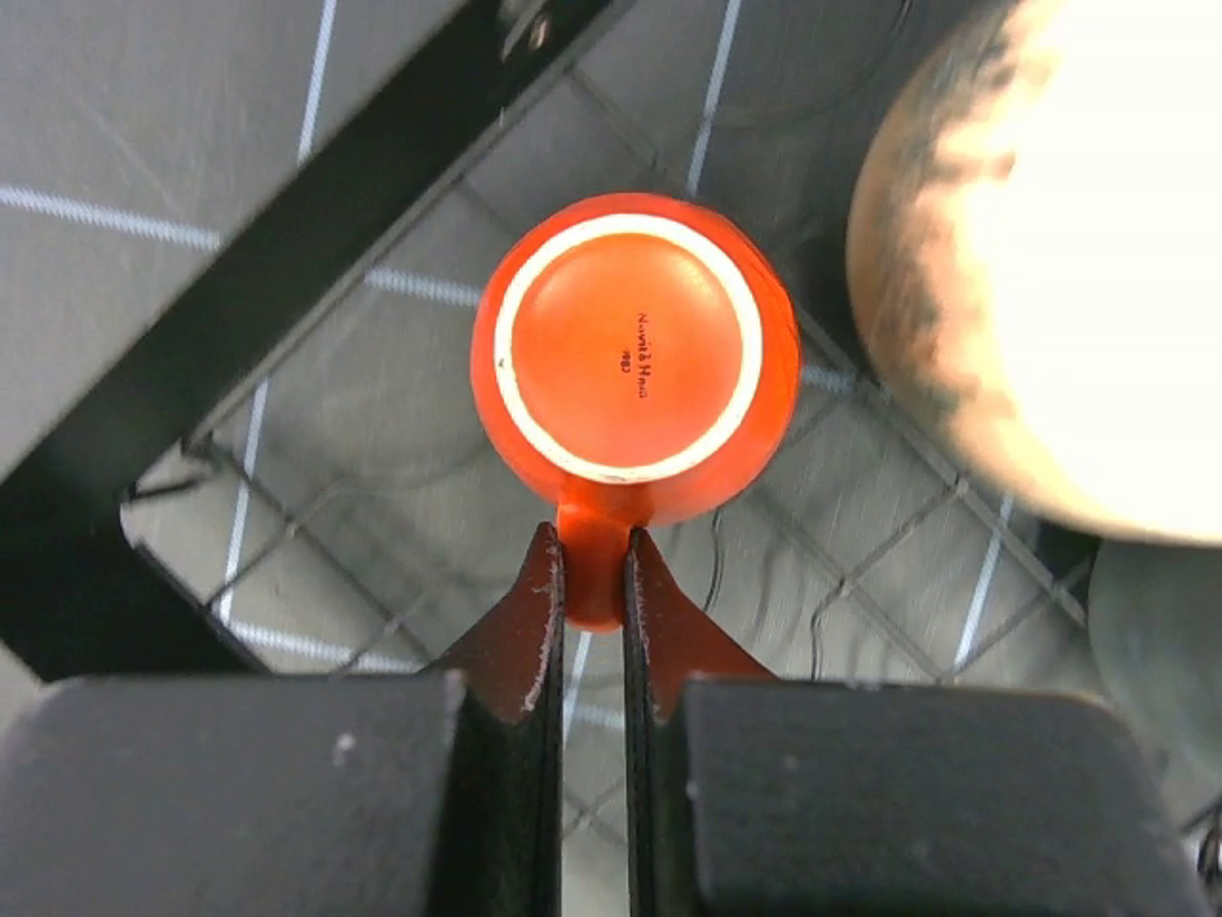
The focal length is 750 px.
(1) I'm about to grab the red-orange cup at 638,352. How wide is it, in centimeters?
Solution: 5.0
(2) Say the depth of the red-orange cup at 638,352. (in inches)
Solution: 4.1
